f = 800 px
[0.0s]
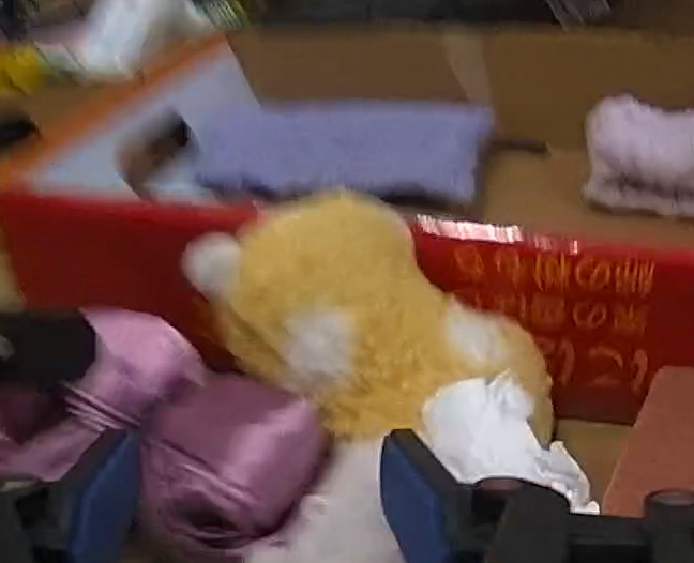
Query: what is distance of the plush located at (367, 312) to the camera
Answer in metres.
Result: About 0.193 meters.
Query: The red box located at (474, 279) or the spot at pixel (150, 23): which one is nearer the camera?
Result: The red box located at (474, 279).
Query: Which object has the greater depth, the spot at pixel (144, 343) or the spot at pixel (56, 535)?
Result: The spot at pixel (144, 343).
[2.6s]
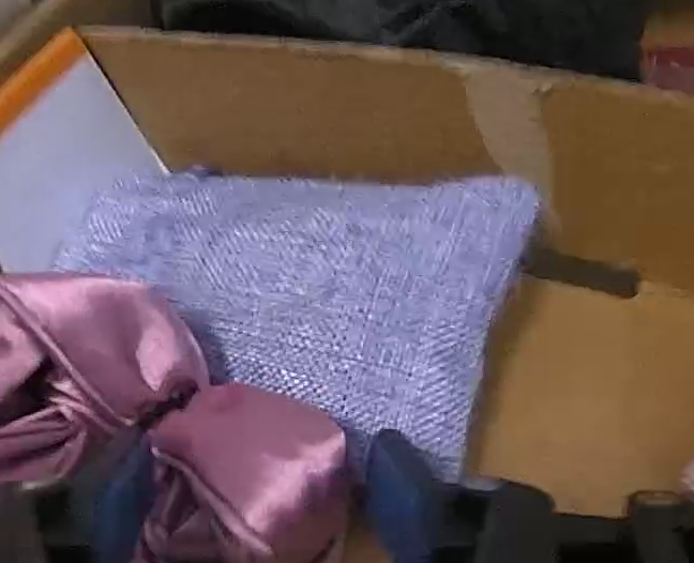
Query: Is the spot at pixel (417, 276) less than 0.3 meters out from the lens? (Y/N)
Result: Y.
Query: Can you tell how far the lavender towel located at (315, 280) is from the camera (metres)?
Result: About 0.210 meters.
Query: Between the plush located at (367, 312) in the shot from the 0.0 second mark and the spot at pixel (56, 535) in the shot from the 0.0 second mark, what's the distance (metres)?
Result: About 0.117 meters.
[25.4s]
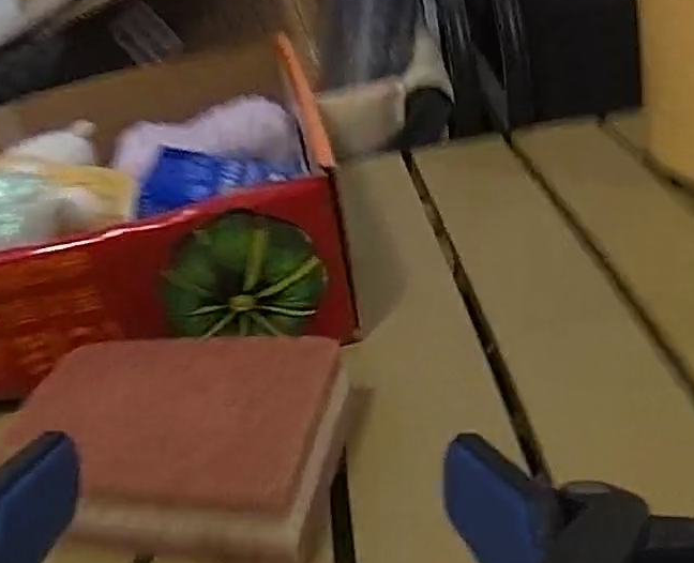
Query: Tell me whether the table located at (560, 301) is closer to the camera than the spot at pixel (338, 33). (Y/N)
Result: Y.
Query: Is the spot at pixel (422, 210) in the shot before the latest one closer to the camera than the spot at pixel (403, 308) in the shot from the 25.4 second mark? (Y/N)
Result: Y.
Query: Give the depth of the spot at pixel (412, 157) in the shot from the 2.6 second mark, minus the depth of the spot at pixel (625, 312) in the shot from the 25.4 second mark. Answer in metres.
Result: -0.051 meters.
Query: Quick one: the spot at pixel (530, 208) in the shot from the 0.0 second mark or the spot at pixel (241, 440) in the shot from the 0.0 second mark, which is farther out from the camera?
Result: The spot at pixel (530, 208) in the shot from the 0.0 second mark.
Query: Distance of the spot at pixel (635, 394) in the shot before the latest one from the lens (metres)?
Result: About 0.214 meters.
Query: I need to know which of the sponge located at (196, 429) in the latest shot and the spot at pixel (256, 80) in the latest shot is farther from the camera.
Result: The spot at pixel (256, 80) in the latest shot.
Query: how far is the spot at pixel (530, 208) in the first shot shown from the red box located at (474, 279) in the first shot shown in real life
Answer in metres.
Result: About 0.160 meters.
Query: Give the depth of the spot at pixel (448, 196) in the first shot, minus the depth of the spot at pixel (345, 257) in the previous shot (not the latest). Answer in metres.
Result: 0.146 meters.
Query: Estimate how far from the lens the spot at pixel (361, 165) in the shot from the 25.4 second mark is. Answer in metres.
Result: About 0.447 meters.
